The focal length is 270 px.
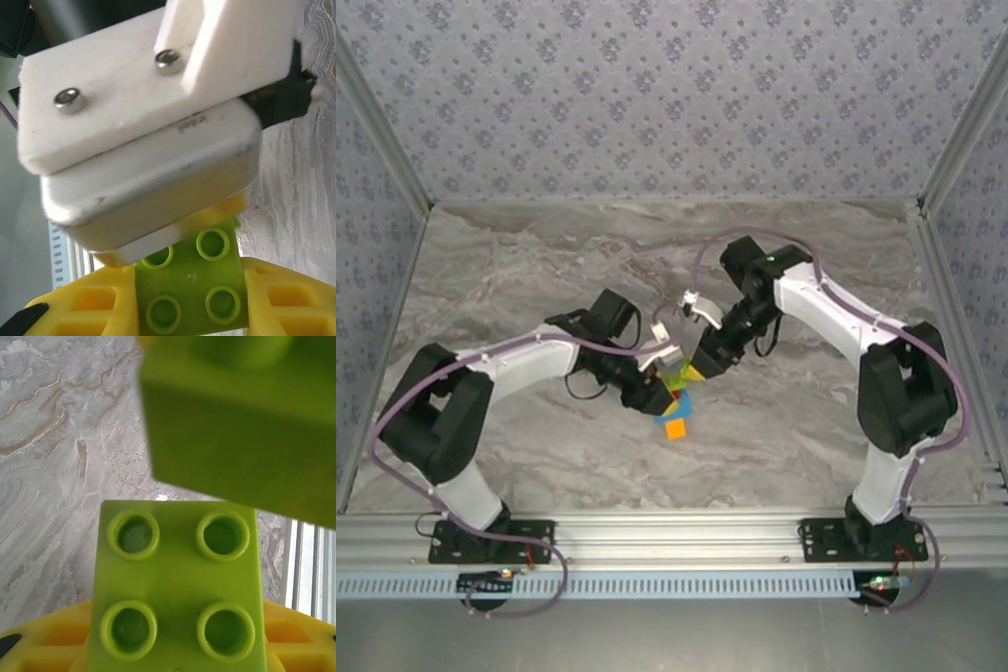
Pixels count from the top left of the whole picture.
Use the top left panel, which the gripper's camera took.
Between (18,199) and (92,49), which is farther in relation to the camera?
(18,199)

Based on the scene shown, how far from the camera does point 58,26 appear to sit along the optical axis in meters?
0.098

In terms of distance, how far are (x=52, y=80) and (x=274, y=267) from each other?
7.5 centimetres

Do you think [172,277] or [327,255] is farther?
[327,255]

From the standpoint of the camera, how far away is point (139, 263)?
83 mm

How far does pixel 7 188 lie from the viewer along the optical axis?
50.4 centimetres

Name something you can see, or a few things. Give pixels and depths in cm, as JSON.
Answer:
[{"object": "white housing", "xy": [139, 105], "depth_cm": 4.8}]

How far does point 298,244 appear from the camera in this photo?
7.80 inches

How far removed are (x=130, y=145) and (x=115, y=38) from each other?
1.22 inches

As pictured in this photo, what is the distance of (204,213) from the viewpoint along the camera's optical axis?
2.25 inches

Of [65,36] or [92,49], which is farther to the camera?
[65,36]

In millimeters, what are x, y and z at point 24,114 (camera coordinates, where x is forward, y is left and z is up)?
(53, 27, 10)

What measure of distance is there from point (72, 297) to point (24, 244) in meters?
0.436

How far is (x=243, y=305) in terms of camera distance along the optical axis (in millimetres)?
61

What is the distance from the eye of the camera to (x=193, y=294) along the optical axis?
78 millimetres

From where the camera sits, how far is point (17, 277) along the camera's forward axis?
44.6 cm

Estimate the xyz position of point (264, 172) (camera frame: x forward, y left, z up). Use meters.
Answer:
(0.221, -0.080, -0.004)

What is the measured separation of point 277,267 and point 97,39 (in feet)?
0.256
